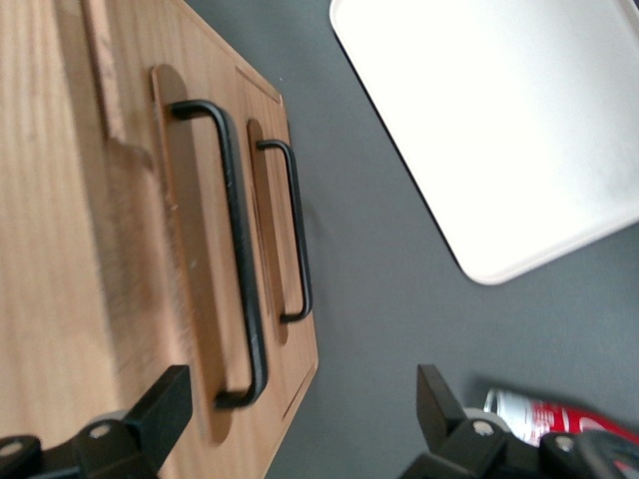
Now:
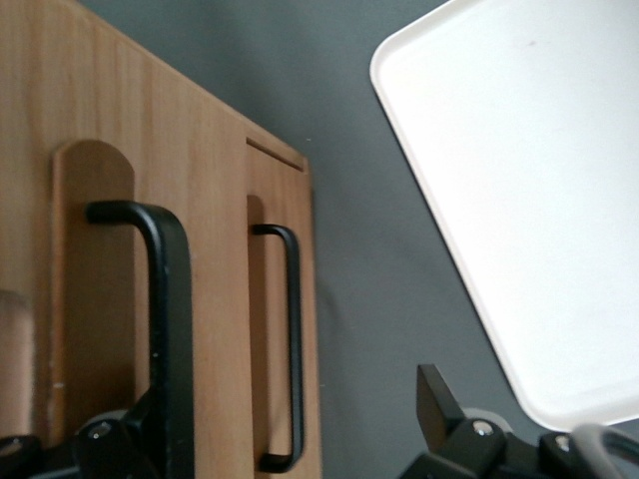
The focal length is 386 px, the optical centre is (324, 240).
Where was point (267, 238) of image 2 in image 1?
[266, 152]
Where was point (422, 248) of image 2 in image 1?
[382, 161]
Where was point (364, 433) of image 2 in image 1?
[349, 312]
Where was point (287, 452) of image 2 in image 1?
[300, 308]
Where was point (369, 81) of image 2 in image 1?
[328, 23]
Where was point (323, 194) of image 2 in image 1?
[298, 124]
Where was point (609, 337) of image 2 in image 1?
[521, 212]
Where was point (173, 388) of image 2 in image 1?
on the gripper
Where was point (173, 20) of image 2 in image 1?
out of view
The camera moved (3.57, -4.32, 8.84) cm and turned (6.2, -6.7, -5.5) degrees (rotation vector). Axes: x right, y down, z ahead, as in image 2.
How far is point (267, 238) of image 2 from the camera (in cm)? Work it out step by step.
Match in image 1: (266, 152)
Lens distortion: small
Without the rotation = (266, 152) rotated by (-6.2, 6.7, 5.5) degrees = (319, 193)
Disparity in x = 319 - 267 = 52 px
Pixels from centre = 319 - 324 = -5 px
Depth = (focal length · move right - pixels from centre · move ahead) / disparity = (386 · 3.57 - (-5) · 8.84) / 52 = (1378.02 - (-44.2)) / 52 = 1422.22 / 52 = 27.4 cm
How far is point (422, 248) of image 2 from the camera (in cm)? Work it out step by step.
Match in image 1: (382, 161)
Lens distortion: small
Without the rotation = (382, 161) rotated by (-6.2, 6.7, 5.5) degrees = (433, 210)
Disparity in y = 210 - 248 = -38 px
Pixels from centre = 210 - 240 = -30 px
Depth = (focal length · move down - pixels from centre · move ahead) / disparity = (386 · (-4.32) - (-30) · 8.84) / (-38) = (-1667.52 - (-265.2)) / (-38) = -1402.32 / (-38) = 36.9 cm
